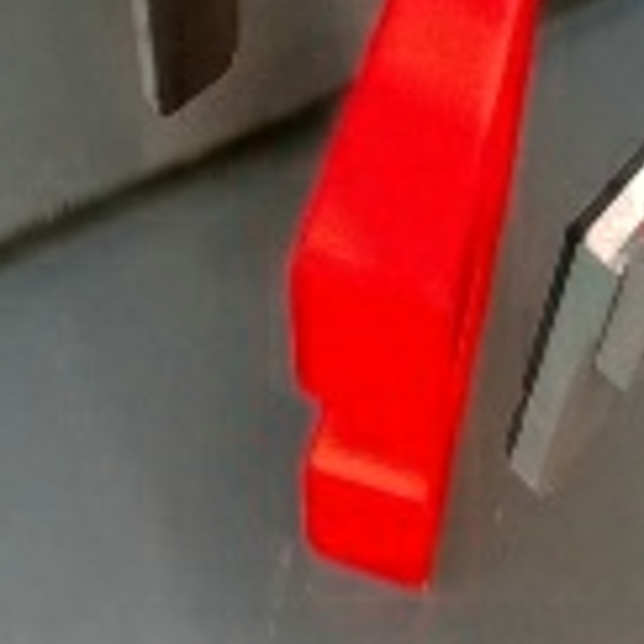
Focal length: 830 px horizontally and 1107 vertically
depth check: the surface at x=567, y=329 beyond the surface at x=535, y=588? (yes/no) no
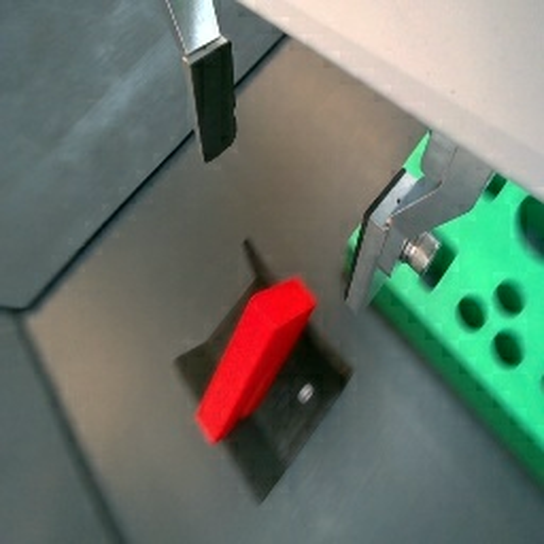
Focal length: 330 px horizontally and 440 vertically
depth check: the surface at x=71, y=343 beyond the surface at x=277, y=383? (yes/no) yes
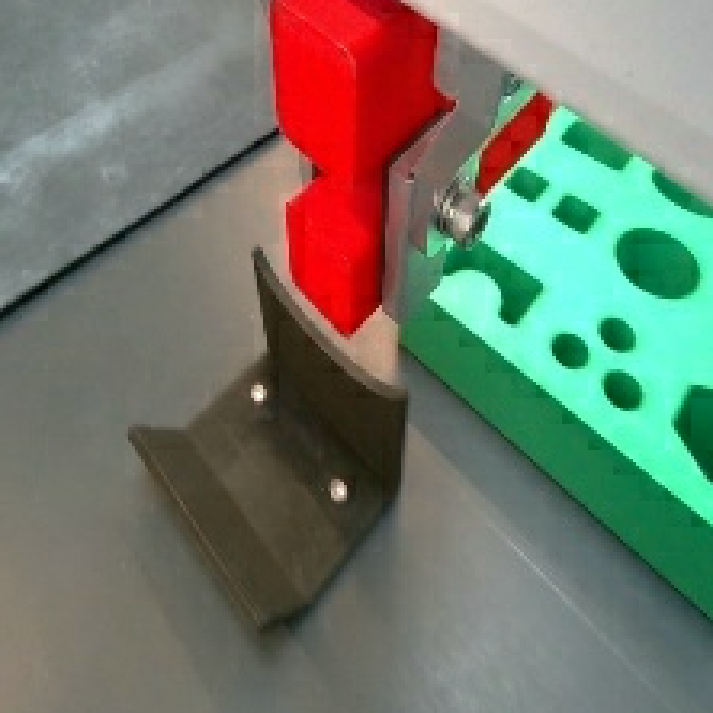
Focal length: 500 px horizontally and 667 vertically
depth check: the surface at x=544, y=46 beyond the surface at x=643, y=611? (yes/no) no
